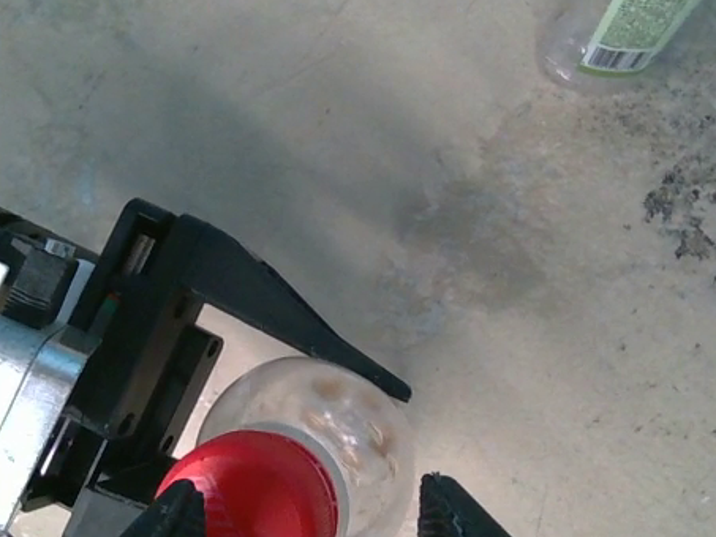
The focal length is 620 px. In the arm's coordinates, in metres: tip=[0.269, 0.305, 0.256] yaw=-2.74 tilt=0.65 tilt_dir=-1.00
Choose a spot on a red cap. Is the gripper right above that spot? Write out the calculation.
Red cap: pixel (260, 534)
Spot straight below the gripper: (321, 501)
Gap right in the picture ≈ -0.010 m
Gap up in the picture ≈ -0.006 m
Picture right, in the arm's axes = (cos(yaw), sin(yaw)) = (cos(-2.74), sin(-2.74)) = (-0.920, -0.391)
Picture up, in the arm's axes = (-sin(yaw), cos(yaw)) = (0.391, -0.920)
Move = gap right × picture right + gap up × picture up = -0.010 × (-0.920, -0.391) + (-0.006) × (0.391, -0.920) = (0.007, 0.009) m
New position = tip + move = (0.269, 0.305) + (0.007, 0.009) = (0.276, 0.314) m
Length of the move = √(0.007² + 0.009²) = 0.011 m
Lined up (within 0.02 m)? 0.011 < 0.02, so yes
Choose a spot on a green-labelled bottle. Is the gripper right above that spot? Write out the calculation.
Green-labelled bottle: pixel (647, 2)
Spot straight below the gripper: (321, 501)
Gap right in the picture ≈ 0.119 m
Gap up in the picture ≈ 0.176 m
Picture right, in the arm's axes = (cos(yaw), sin(yaw)) = (cos(-2.74), sin(-2.74)) = (-0.920, -0.391)
Picture up, in the arm's axes = (-sin(yaw), cos(yaw)) = (0.391, -0.920)
Move = gap right × picture right + gap up × picture up = 0.119 × (-0.920, -0.391) + 0.176 × (0.391, -0.920) = (-0.041, -0.208) m
New position = tip + move = (0.269, 0.305) + (-0.041, -0.208) = (0.228, 0.097) m
Length of the move = √((-0.041)² + (-0.208)²) = 0.212 m
Lined up (within 0.02 m)? 0.212 ≥ 0.02, so no
